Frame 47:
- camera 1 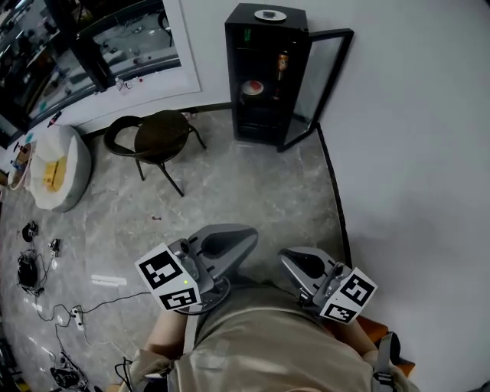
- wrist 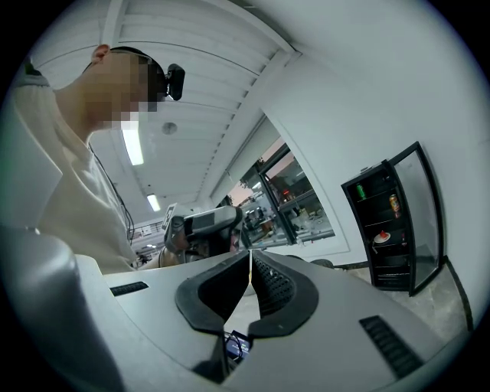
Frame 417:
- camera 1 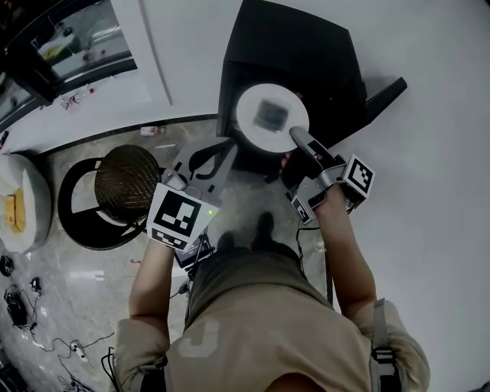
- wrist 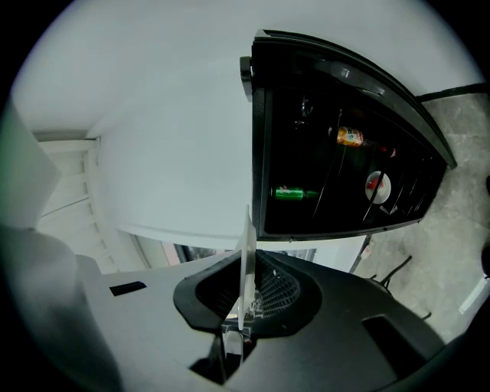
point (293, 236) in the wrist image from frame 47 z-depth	1.90 metres
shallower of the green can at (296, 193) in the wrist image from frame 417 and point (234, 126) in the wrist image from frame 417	The green can at (296, 193) in the wrist image from frame 417
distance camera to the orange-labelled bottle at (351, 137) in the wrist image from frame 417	0.26 metres
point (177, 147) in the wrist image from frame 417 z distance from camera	0.55 metres
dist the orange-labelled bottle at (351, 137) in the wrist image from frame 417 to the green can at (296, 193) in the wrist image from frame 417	0.25 metres
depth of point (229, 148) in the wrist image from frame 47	2.24 metres
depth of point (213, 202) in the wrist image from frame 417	0.63 metres
